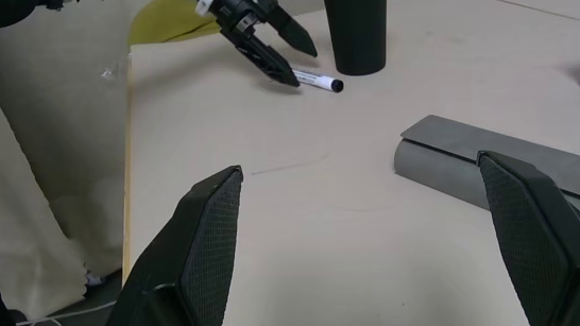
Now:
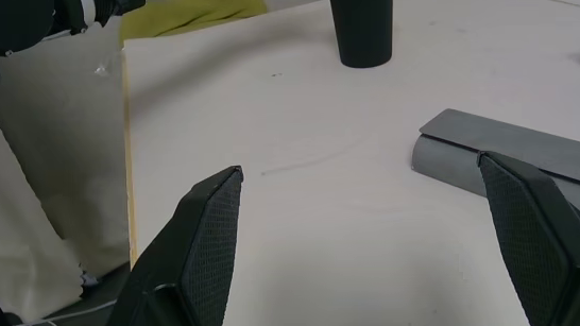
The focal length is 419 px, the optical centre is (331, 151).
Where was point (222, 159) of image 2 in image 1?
[215, 160]
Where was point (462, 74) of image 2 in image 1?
[451, 83]
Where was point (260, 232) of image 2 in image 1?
[245, 228]
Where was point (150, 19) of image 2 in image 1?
[158, 26]
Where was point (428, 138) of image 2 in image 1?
[409, 142]
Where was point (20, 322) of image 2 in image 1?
[25, 319]
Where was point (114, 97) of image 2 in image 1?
[122, 100]
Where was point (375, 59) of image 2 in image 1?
[369, 68]
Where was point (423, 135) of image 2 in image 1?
[404, 139]
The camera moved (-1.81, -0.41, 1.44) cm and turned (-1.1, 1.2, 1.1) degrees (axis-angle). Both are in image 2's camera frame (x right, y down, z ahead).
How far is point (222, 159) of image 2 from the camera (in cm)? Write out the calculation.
In image 1: (215, 160)
Lens distortion: small
Corrected for the turn = (215, 160) rotated by (1.1, -1.2, -1.1) degrees = (206, 154)
Parallax in x = 206 - 222 = -16 px
Pixels from centre = 206 - 331 = -125 px
Depth = (focal length * move right - pixels from centre * move ahead) / parallax = (419 * (-1.81) - (-125) * 1.44) / (-16) = (-758.39 - (-180)) / (-16) = -578.39 / (-16) = 36.1 cm
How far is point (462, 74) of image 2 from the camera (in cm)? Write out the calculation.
In image 1: (451, 83)
Lens distortion: small
Corrected for the turn = (451, 83) rotated by (1.1, -1.2, -1.1) degrees = (441, 73)
Parallax in x = 441 - 462 = -21 px
Pixels from centre = 441 - 331 = 110 px
Depth = (focal length * move right - pixels from centre * move ahead) / parallax = (419 * (-1.81) - 110 * 1.44) / (-21) = (-758.39 - 158.4) / (-21) = -916.79 / (-21) = 43.7 cm
